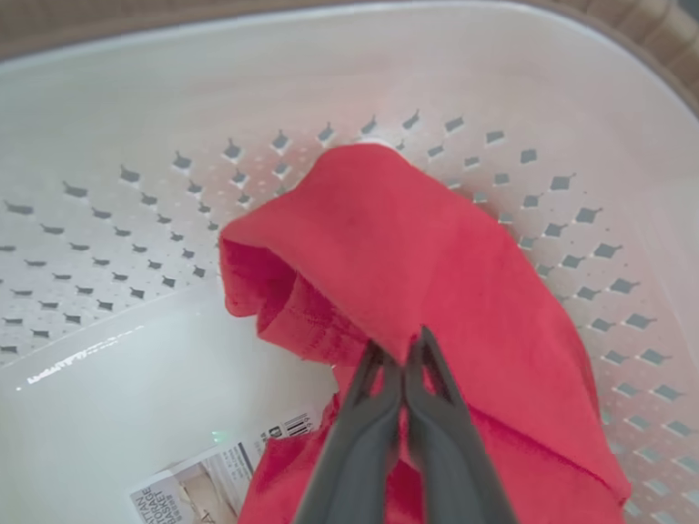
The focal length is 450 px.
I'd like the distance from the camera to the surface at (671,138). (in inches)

4.0 inches

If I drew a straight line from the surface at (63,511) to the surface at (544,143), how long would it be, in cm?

25.8 centimeters

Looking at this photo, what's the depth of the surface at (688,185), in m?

0.102 meters

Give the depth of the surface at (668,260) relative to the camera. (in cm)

11.5 centimeters

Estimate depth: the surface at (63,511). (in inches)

8.2 inches

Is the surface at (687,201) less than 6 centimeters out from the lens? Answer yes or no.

no

